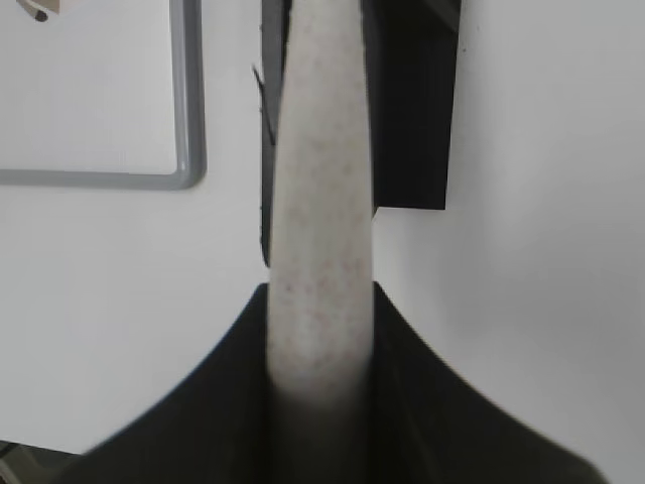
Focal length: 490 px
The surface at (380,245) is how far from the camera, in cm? 23.0 cm
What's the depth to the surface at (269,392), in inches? 3.5 in
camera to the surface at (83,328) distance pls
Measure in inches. 10.7 in
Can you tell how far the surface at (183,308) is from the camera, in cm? 25.6 cm
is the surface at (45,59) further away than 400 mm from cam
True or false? false
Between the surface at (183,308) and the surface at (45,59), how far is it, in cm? 13.6 cm
